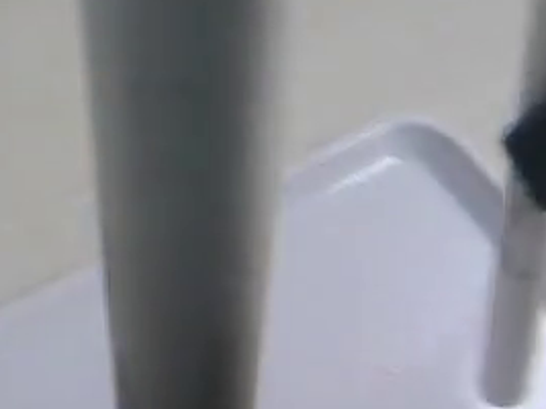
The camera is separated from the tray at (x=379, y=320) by 39.8 centimetres.
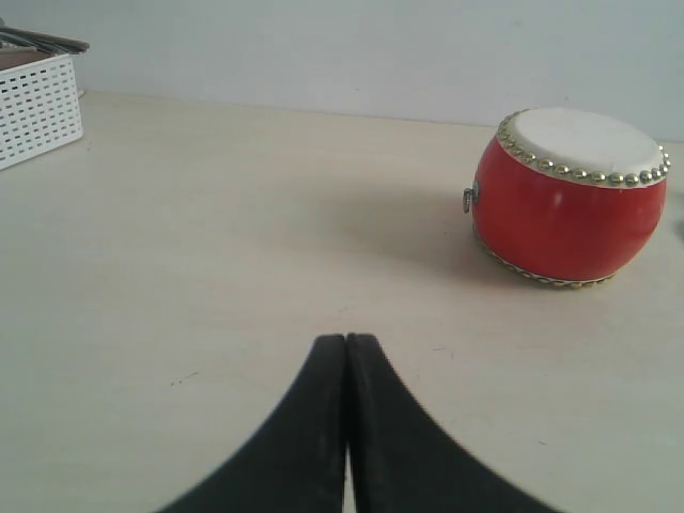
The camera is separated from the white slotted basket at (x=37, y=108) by 51.3 centimetres.
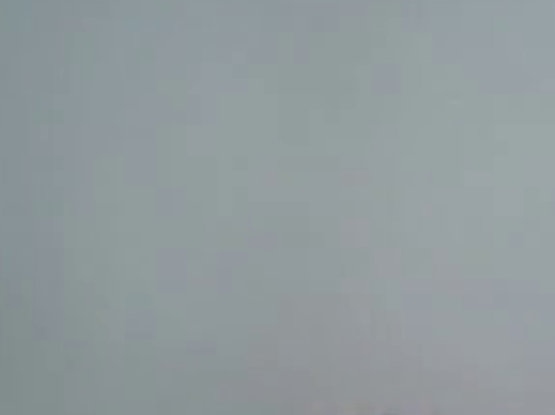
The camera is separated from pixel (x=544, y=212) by 67.0 centimetres.
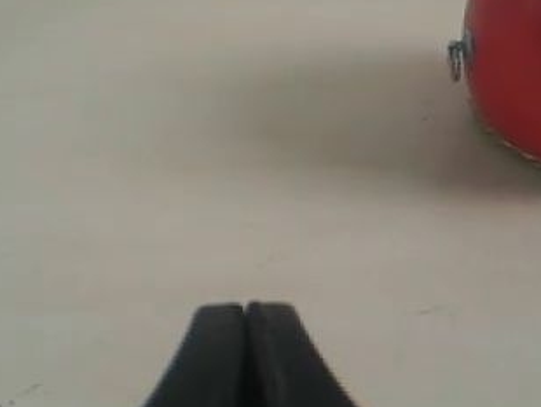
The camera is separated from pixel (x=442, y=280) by 37.3 centimetres.
